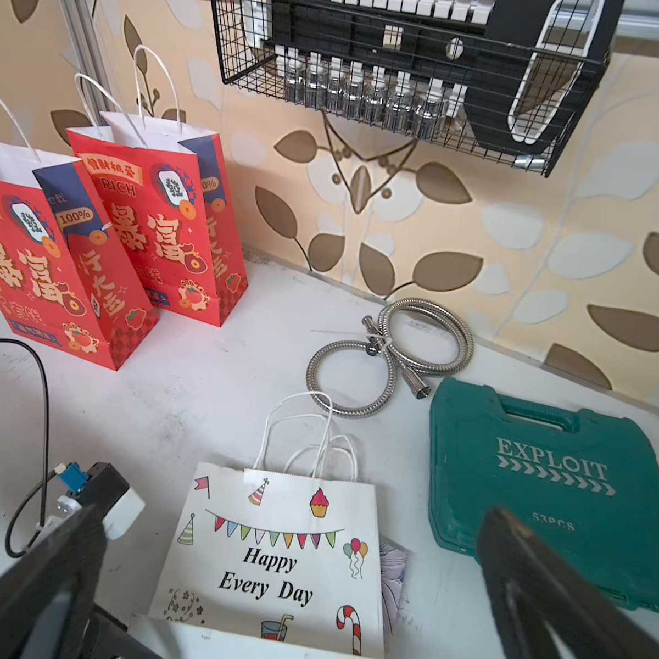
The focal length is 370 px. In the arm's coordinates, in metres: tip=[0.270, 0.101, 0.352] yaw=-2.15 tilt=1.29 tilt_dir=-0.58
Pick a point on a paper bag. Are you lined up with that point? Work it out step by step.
Paper bag: pixel (269, 548)
Where the gripper would land, going straight down: below the image
Offset right in the image ≈ -0.022 m
Offset up in the image ≈ 0.097 m
Image right, in the arm's axes = (cos(yaw), sin(yaw)) = (cos(-2.15), sin(-2.15)) = (-0.547, -0.837)
Image up, in the arm's axes = (-sin(yaw), cos(yaw)) = (0.837, -0.547)
Move = offset right * image right + offset up * image up = -0.022 * (-0.547, -0.837) + 0.097 * (0.837, -0.547) = (0.093, -0.035) m
Target = tip + move = (0.270, 0.101) + (0.093, -0.035) = (0.363, 0.066) m
Length of the move = sqrt(0.093^2 + (-0.035)^2) = 0.099 m
Lined up (within 0.02 m)? 0.099 >= 0.02, so no
